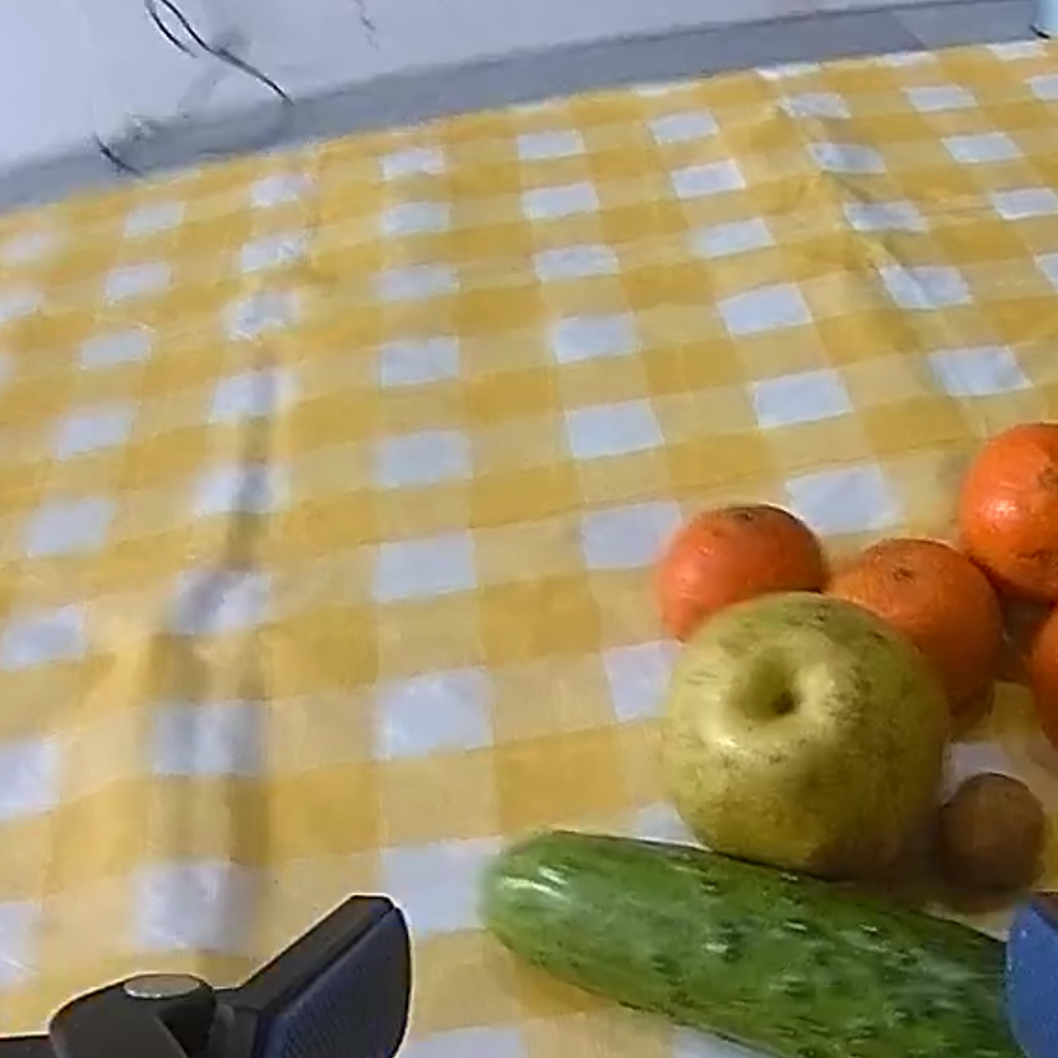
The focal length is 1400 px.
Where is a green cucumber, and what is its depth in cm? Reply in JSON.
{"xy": [817, 974], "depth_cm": 27.1}
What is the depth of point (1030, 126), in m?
0.617
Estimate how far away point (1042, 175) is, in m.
0.577
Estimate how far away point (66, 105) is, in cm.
164.0
